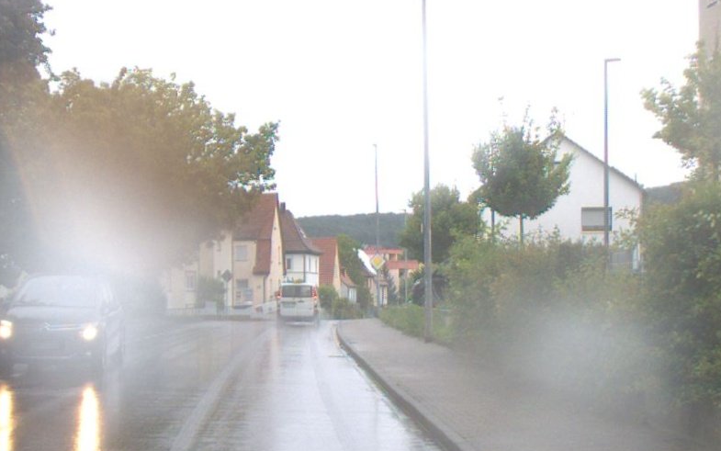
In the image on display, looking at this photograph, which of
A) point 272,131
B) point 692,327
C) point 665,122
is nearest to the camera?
point 692,327

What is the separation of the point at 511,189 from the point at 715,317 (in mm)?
26749

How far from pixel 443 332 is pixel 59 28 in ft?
42.7

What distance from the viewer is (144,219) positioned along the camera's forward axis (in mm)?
65595

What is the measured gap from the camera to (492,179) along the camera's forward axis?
40211mm

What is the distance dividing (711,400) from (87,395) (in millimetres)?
14851

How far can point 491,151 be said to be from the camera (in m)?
41.1

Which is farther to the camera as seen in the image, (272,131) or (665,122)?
(272,131)

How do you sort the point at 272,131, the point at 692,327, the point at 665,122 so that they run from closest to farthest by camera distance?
the point at 692,327, the point at 665,122, the point at 272,131

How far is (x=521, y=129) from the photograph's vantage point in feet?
132

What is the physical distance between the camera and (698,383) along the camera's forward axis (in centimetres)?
1267

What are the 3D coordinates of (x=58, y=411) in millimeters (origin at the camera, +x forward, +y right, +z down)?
(24961, -5142, 3028)

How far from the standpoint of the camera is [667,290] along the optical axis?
13495 mm

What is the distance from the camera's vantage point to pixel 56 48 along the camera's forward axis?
26764mm

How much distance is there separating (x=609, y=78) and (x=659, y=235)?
2595 cm

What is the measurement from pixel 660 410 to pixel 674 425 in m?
0.51

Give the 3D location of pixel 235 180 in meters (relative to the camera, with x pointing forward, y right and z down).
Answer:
(71.33, -6.03, -2.05)

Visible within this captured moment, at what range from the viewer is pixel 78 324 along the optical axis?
82.5ft

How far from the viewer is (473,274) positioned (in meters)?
25.2

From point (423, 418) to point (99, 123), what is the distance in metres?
21.5

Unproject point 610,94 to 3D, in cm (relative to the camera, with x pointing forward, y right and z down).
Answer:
(3881, 644, -323)
